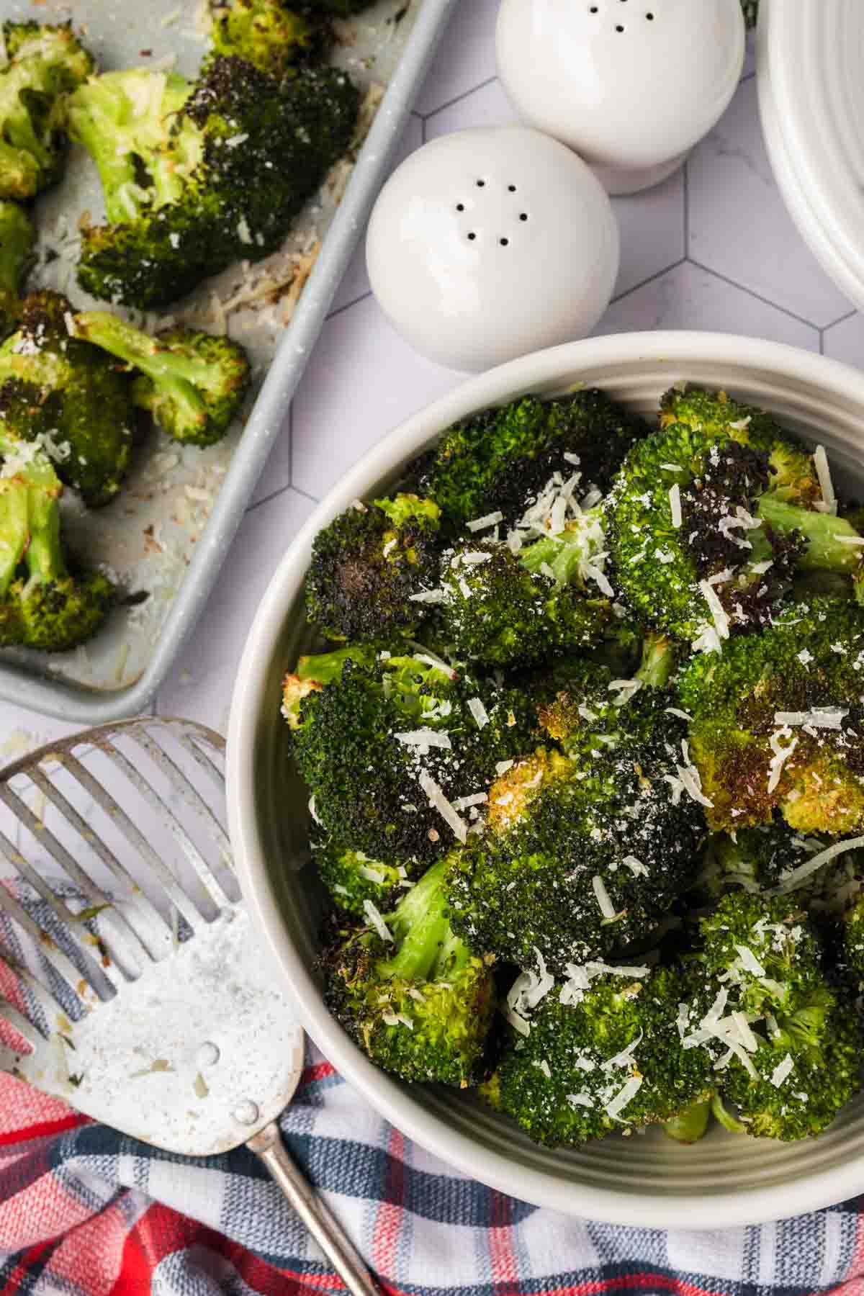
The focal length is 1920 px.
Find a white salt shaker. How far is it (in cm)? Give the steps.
Pixel: (491, 248)
Opposite edges: (369, 279), (613, 217)
Span in pixels = sqrt((613 - 369)^2 + (279 - 217)^2) = 252 px
Real span: about 5.5 cm
Distance from the camera = focal length * real span / span in pixels = 1920 * 5.5 / 252 = 41.9 cm
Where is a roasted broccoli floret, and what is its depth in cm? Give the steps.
Pixel: (585, 839)
Opposite edges: (494, 952), (677, 717)
Span in pixels = sqrt((677 - 494)^2 + (952 - 717)^2) = 298 px
Real span: about 6.1 cm
Distance from the camera = focal length * real span / span in pixels = 1920 * 6.1 / 298 = 39.3 cm
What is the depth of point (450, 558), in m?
0.40
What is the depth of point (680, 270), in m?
0.46
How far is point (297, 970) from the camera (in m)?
0.42
